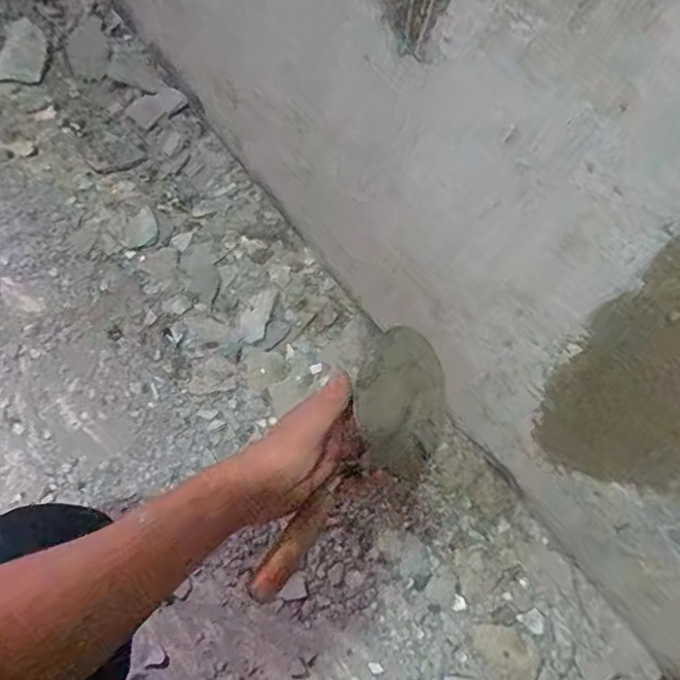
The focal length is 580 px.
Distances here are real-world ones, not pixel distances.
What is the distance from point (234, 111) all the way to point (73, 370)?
0.452 m

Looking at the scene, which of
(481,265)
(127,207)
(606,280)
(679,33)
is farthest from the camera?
(127,207)

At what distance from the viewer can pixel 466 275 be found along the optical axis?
0.561m

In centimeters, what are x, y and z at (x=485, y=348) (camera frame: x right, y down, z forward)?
(15.1, 0.9, 60.6)

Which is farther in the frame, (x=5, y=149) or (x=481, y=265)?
(x=5, y=149)

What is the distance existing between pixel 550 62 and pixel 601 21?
3.9cm

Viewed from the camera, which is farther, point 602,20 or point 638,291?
point 638,291

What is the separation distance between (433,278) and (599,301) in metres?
0.206

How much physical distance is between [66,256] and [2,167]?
20.6 centimetres

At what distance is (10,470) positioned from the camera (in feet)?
2.388

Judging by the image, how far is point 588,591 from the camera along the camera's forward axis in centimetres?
73.2

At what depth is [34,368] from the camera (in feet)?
2.563

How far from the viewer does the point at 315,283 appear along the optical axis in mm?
851

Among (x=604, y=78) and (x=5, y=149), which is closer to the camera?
(x=604, y=78)

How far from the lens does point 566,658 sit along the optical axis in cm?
70.5

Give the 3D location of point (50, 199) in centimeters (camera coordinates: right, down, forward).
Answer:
(-45.3, -22.1, 89.2)

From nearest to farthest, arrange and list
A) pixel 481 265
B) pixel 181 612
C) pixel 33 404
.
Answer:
pixel 481 265 → pixel 181 612 → pixel 33 404

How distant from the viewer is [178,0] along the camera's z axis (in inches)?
34.56

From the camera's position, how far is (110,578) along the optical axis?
381 mm

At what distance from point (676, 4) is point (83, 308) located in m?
0.765

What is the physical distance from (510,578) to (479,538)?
0.061 m

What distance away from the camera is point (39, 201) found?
2.933ft

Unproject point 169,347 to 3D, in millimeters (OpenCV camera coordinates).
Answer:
(-237, 10, 792)
